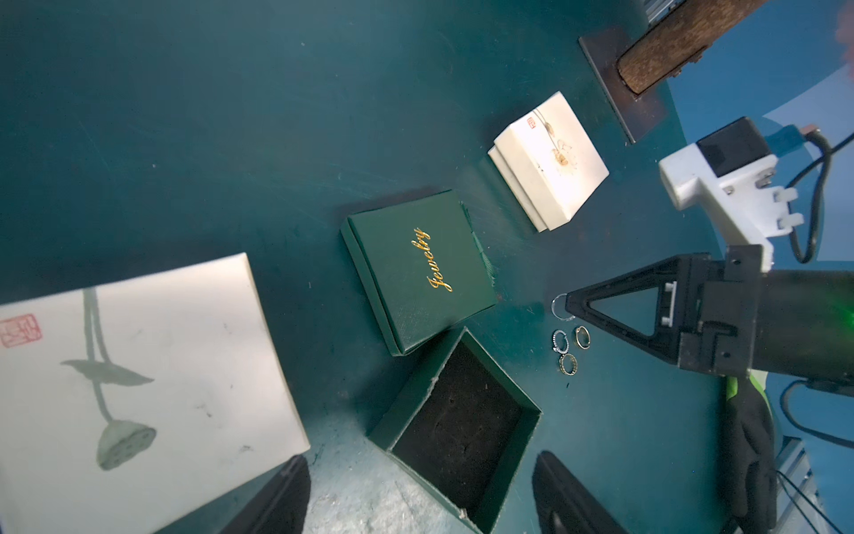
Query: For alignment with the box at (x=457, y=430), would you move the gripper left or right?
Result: Right.
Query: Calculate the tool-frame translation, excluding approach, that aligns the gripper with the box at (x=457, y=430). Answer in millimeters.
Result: Right: 20 millimetres; down: 67 millimetres.
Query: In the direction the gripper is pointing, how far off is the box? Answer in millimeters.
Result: Around 60 millimetres.
